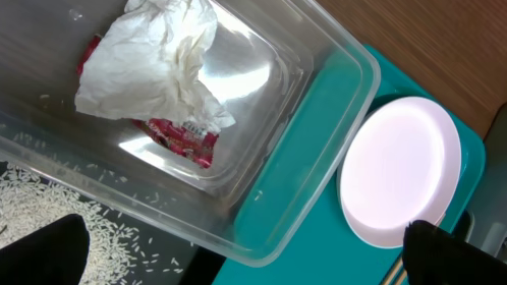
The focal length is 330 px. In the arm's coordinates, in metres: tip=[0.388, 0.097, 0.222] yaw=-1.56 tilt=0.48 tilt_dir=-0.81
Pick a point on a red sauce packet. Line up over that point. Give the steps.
Red sauce packet: pixel (186, 139)
Spot straight below the gripper: (166, 127)
Gap right in the image: about 0.017 m
Gap up in the image: about -0.012 m
Image right, in the arm's axes = (cos(yaw), sin(yaw)) = (cos(-1.56), sin(-1.56)) = (0.011, -1.000)
Image up, in the arm's axes = (-sin(yaw), cos(yaw)) = (1.000, 0.011)
Move = gap right * image right + gap up * image up = 0.017 * (0.011, -1.000) + (-0.012) * (1.000, 0.011) = (-0.012, -0.017) m
Goal = tip + move = (0.388, 0.097) + (-0.012, -0.017) = (0.376, 0.080) m
Length of the move = sqrt((-0.012)^2 + (-0.017)^2) = 0.021 m
Already lined up (within 0.02 m)? 0.021 >= 0.02, so no
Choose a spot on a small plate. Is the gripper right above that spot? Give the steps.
Small plate: pixel (401, 166)
Spot straight below the gripper: (166, 127)
Gap right in the image: about 0.294 m
Gap up in the image: about -0.071 m
Image right, in the arm's axes = (cos(yaw), sin(yaw)) = (cos(-1.56), sin(-1.56)) = (0.011, -1.000)
Image up, in the arm's axes = (-sin(yaw), cos(yaw)) = (1.000, 0.011)
Move = gap right * image right + gap up * image up = 0.294 * (0.011, -1.000) + (-0.071) * (1.000, 0.011) = (-0.068, -0.295) m
Goal = tip + move = (0.388, 0.097) + (-0.068, -0.295) = (0.320, -0.198) m
Length of the move = sqrt((-0.068)^2 + (-0.295)^2) = 0.303 m
Lined up (within 0.02 m)? 0.303 >= 0.02, so no
